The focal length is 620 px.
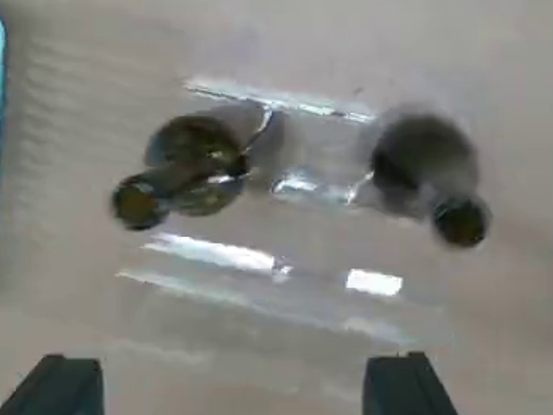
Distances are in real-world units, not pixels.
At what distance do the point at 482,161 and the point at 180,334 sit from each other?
0.378 m

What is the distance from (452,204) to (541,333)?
1.329 ft

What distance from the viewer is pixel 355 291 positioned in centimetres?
66.7

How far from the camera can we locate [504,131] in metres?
0.618

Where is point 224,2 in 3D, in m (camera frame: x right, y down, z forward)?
(-0.053, -0.212, 0.623)

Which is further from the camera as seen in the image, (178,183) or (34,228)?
(34,228)

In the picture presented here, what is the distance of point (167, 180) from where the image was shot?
0.330 meters

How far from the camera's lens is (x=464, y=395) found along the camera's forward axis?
0.677 meters

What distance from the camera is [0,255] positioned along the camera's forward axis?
2.310 ft

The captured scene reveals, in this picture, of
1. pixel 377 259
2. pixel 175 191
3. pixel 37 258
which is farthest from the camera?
pixel 37 258

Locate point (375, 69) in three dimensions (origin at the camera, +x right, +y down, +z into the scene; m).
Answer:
(0.101, -0.141, 0.619)

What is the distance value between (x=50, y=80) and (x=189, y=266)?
25.3cm

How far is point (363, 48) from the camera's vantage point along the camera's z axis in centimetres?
61.7

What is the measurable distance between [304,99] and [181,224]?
0.190 meters

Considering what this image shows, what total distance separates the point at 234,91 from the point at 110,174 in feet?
0.540

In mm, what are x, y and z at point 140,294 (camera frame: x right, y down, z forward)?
(-152, 97, 695)

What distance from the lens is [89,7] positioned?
63.8cm

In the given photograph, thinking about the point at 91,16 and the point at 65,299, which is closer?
the point at 91,16

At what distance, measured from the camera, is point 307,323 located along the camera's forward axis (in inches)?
26.78

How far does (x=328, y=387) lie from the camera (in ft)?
2.272

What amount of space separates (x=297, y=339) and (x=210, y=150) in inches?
13.52

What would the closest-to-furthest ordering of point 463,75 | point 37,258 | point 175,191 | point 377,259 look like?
point 175,191 → point 463,75 → point 377,259 → point 37,258

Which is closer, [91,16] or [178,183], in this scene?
[178,183]
